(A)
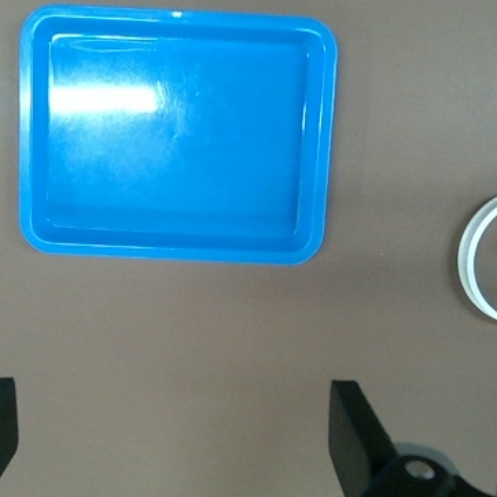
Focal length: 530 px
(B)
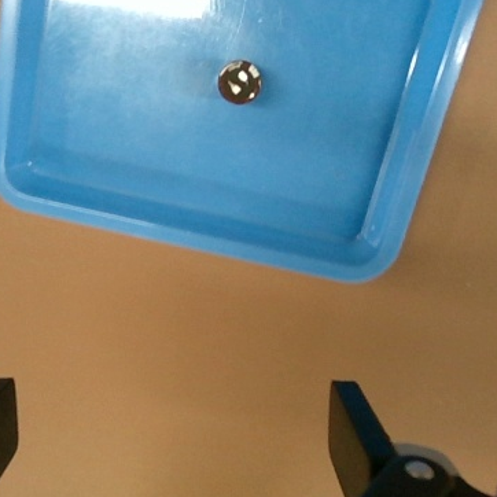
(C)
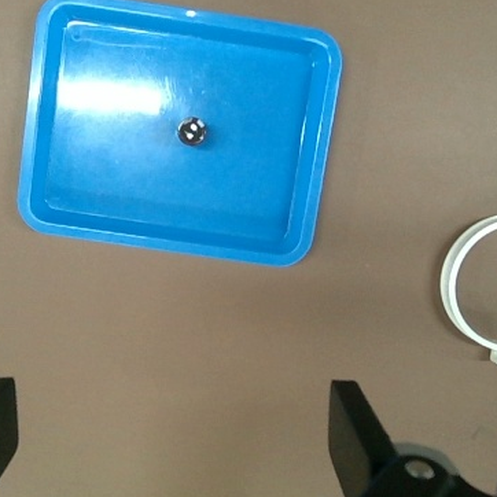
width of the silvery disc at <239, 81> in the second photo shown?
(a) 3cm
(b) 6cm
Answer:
a
